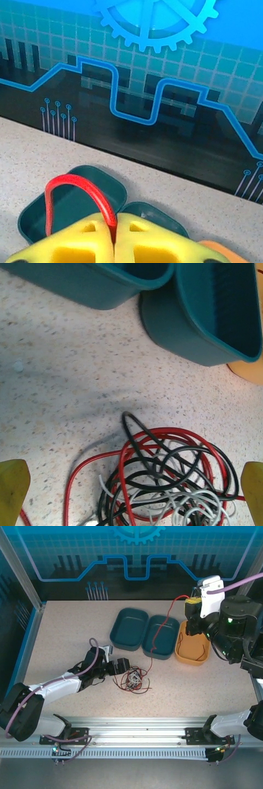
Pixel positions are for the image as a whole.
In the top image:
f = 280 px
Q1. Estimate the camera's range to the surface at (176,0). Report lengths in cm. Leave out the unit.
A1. 56.7

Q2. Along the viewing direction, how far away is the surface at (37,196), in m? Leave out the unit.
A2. 0.720

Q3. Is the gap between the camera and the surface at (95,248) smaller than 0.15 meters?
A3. Yes

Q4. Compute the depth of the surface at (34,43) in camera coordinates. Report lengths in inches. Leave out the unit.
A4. 28.8

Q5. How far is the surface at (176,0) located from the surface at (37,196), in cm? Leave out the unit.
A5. 56.8

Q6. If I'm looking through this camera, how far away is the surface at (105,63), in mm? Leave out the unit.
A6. 702

